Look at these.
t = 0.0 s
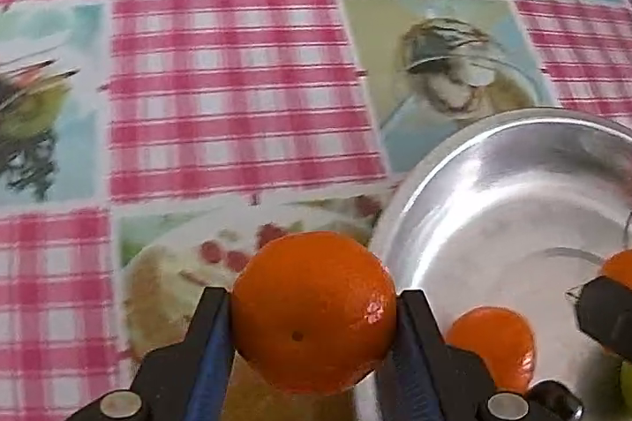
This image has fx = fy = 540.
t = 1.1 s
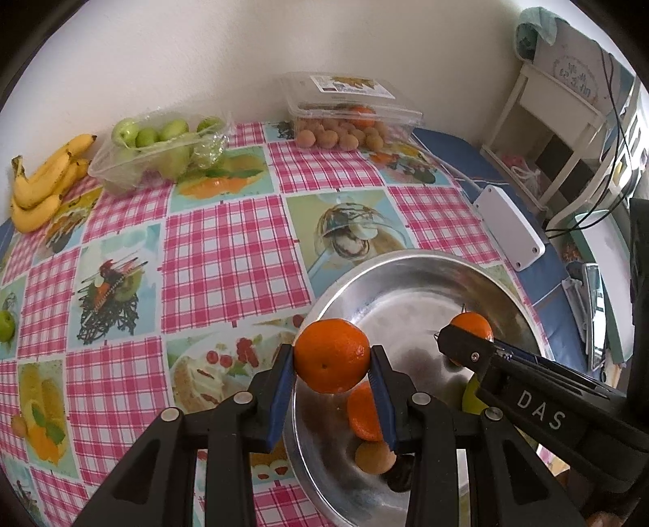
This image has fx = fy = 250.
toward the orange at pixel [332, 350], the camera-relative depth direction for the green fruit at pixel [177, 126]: closer
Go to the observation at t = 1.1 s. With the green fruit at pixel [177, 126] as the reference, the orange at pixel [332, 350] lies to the right in the picture.
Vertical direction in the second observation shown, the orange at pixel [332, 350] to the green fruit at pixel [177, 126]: up.
